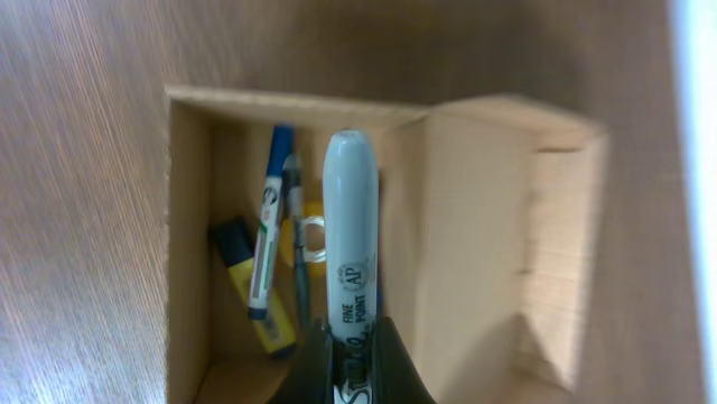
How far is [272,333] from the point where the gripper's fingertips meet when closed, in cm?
20.2

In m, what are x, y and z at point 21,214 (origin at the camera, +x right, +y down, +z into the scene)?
(-0.235, 0.010, 0.254)

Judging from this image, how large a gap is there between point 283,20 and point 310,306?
8.66 inches

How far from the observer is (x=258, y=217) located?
10.94 inches

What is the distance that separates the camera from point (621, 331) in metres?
0.349

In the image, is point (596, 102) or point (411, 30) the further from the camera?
point (596, 102)

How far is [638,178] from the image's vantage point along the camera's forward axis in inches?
13.24

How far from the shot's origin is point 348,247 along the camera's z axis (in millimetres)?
79

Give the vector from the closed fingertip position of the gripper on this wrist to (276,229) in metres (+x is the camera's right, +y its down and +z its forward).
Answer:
(-0.057, -0.014, 0.166)

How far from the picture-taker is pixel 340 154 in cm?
7.5

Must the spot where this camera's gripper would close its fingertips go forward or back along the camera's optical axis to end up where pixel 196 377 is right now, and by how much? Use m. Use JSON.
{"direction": "forward", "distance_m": 0.141}

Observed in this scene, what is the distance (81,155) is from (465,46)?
0.996 feet

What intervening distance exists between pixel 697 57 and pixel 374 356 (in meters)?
0.426

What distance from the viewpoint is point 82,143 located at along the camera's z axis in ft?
0.839

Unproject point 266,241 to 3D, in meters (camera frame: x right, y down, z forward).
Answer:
(-0.063, 0.029, 0.257)

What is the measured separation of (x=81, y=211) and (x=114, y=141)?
56 millimetres

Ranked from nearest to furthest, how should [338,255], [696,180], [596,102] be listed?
[338,255]
[596,102]
[696,180]

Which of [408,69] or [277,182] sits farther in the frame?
[408,69]

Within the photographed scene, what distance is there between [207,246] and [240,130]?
0.088m

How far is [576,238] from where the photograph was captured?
0.879 feet

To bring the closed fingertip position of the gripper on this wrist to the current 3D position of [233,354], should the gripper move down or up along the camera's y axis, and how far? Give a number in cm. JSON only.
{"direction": "down", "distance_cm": 8.5}

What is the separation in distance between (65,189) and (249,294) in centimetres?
15.1

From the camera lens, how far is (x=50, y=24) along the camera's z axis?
0.805 ft

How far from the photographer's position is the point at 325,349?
0.243 ft

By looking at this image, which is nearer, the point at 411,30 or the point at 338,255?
the point at 338,255

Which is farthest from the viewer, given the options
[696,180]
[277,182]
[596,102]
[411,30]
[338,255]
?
[696,180]

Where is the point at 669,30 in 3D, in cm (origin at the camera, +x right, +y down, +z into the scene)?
(28.6, -15.4, 32.8)
